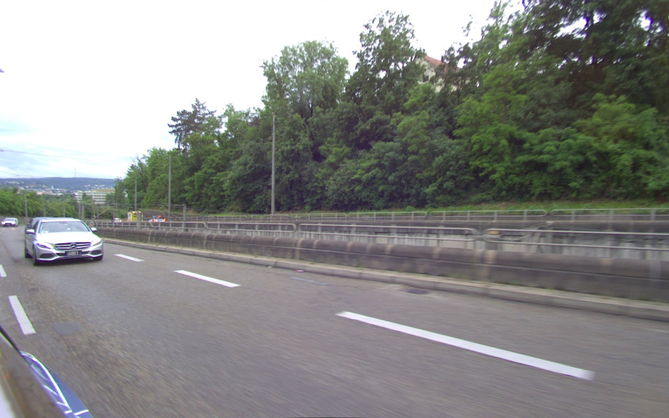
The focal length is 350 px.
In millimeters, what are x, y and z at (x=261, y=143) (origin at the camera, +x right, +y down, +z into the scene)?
(-10362, -9516, 52780)

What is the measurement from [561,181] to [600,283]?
19.9m

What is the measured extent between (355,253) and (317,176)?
2651 cm

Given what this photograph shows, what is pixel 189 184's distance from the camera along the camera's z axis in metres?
55.8

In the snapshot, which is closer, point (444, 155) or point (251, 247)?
point (251, 247)

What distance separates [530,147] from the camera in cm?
2532

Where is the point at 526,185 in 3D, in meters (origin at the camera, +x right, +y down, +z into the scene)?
(13.34, -1.49, 23.55)

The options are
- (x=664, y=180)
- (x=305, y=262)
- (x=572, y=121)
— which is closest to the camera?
(x=305, y=262)

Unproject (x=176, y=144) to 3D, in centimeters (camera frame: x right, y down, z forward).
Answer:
(-3259, -1304, 7395)

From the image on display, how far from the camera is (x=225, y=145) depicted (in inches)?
2487

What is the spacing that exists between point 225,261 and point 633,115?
78.4ft

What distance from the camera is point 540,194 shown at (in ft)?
76.3

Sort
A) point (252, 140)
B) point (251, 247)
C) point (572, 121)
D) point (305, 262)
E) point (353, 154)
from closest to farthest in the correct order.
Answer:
point (305, 262)
point (251, 247)
point (572, 121)
point (353, 154)
point (252, 140)

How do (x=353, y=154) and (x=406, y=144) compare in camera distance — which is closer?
(x=406, y=144)

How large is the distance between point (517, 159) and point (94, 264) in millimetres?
24312

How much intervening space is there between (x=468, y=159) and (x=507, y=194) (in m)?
3.59

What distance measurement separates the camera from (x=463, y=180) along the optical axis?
25954mm

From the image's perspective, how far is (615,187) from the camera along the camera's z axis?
813 inches

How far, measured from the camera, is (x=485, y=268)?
22.3 feet

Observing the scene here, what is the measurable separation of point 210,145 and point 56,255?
48.3 meters

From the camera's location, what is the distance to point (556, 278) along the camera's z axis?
604cm

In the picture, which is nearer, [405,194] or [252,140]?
[405,194]

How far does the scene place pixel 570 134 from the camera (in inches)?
871
